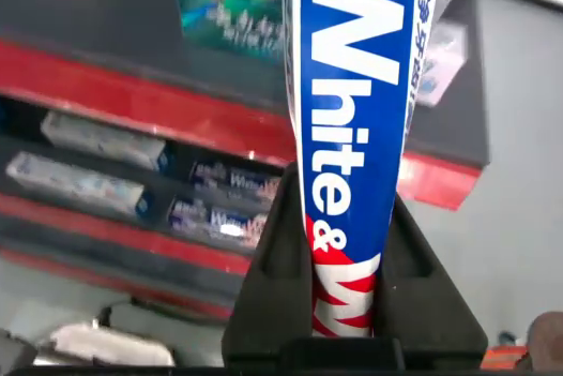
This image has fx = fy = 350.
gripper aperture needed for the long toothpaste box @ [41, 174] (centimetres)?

6.4 centimetres

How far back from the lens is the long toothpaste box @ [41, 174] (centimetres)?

67.1 centimetres

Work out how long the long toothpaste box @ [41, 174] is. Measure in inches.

10.7 inches

